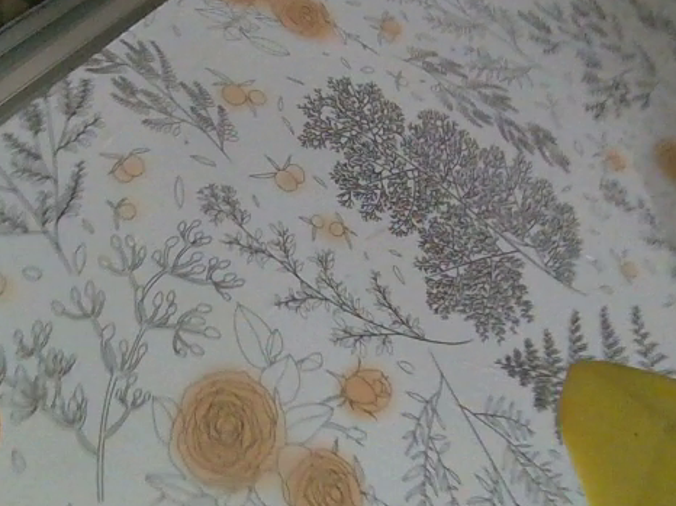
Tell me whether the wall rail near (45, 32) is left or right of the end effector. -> That's left.
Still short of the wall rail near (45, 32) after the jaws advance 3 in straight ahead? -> yes
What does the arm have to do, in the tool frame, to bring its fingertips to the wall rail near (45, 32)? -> The gripper should go 4.0 in to the left, 1.0 in up and 7.5 in forward.
